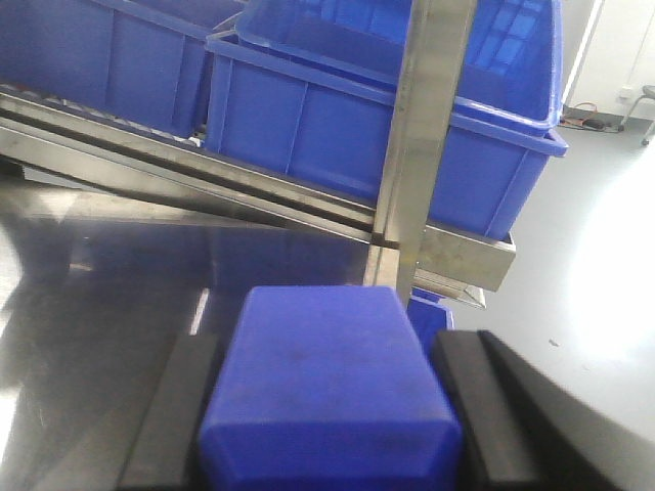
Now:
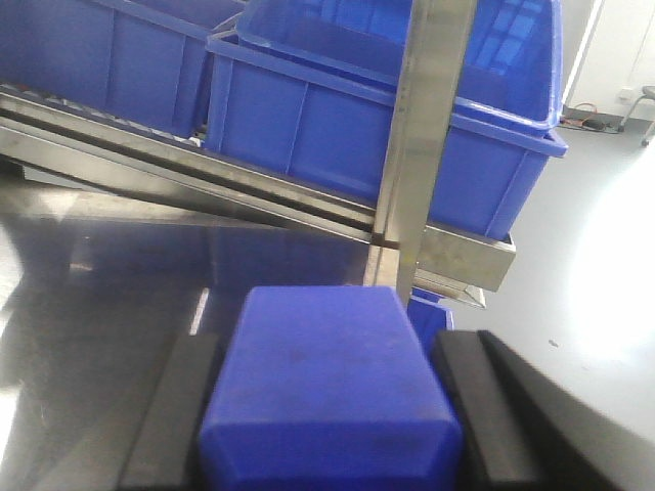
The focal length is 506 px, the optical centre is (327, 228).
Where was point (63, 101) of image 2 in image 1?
[63, 101]
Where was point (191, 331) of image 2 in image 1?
[191, 332]
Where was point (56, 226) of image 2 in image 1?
[56, 226]
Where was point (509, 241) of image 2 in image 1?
[509, 241]
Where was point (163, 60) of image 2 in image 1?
[162, 60]
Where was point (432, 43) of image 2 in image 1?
[432, 43]
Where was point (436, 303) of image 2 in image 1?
[436, 303]
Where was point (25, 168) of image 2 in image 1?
[24, 168]
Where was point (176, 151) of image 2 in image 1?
[176, 151]
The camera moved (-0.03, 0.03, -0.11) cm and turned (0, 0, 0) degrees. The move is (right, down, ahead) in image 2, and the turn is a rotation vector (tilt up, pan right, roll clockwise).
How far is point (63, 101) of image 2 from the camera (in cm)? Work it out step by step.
In image 1: (63, 101)
Lens distortion: small
Corrected for the turn = (63, 101) rotated by (0, 0, 0) degrees = (63, 101)
Parallax in x = 63 - 63 = 0 px, too small to triangulate
Depth by eye ≈ 74.1 cm
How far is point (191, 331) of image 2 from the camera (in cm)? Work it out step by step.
In image 1: (191, 332)
Lens distortion: small
Corrected for the turn = (191, 332) rotated by (0, 0, 0) degrees = (191, 332)
Parallax in y = 332 - 331 = 1 px, too small to triangulate
Depth by eye ≈ 45.1 cm
